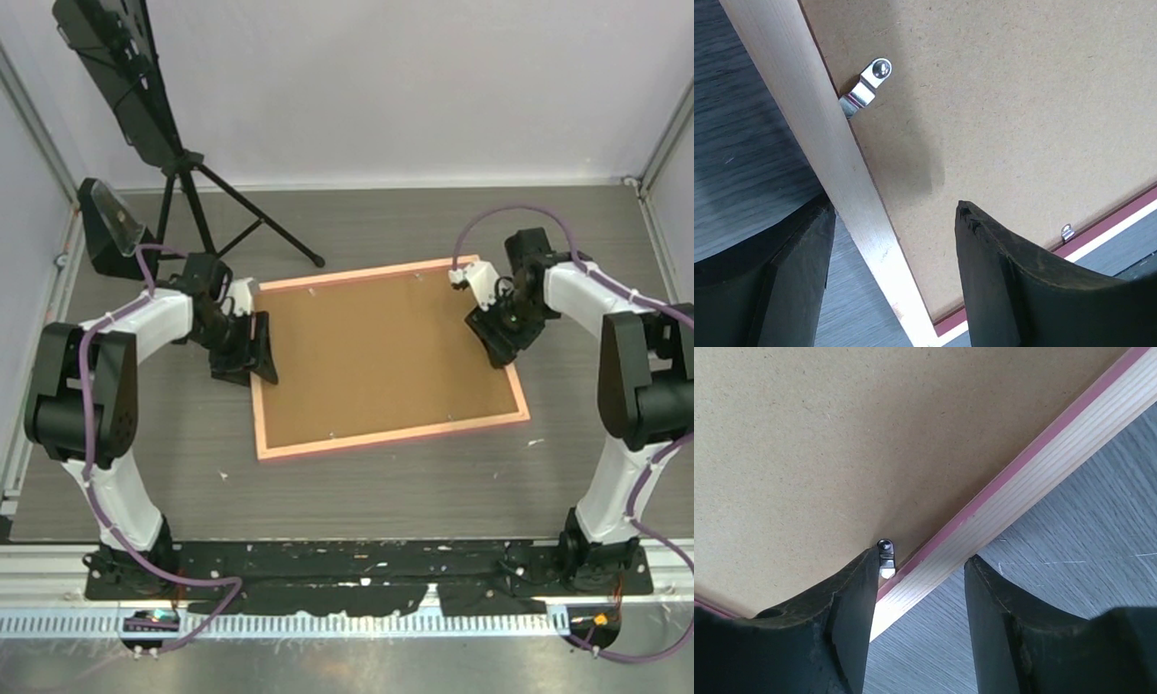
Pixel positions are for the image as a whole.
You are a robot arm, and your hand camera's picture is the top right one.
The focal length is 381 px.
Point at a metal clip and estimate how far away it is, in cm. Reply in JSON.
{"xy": [867, 87], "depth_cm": 12.5}
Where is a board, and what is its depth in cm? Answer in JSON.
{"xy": [1053, 78], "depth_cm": 16.3}
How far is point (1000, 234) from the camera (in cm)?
10.3
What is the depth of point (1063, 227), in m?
0.252
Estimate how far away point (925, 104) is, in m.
0.140
